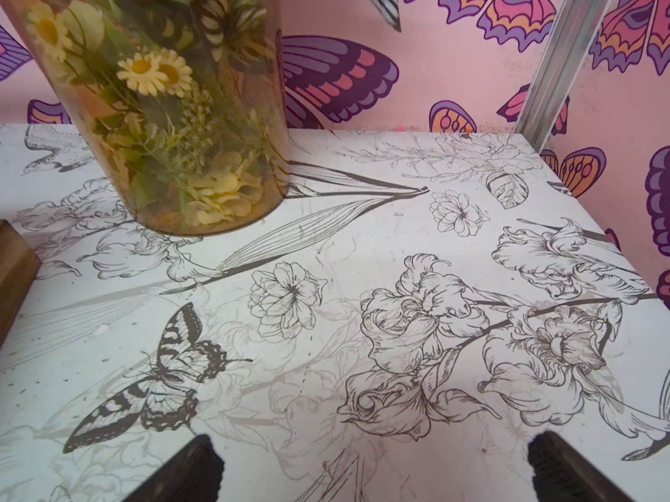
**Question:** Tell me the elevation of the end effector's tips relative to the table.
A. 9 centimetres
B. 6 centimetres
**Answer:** A

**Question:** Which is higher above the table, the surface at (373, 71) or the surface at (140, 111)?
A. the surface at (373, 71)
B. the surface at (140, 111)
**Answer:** B

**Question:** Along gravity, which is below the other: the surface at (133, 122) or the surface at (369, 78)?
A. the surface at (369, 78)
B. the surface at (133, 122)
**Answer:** A

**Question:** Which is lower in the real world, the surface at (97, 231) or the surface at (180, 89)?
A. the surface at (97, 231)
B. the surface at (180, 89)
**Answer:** A

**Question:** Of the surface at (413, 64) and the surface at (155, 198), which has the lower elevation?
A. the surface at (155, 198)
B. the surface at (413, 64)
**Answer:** A

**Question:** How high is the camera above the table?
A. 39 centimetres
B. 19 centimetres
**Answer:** B

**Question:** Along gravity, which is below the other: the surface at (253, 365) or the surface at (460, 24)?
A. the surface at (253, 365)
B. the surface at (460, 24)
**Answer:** A

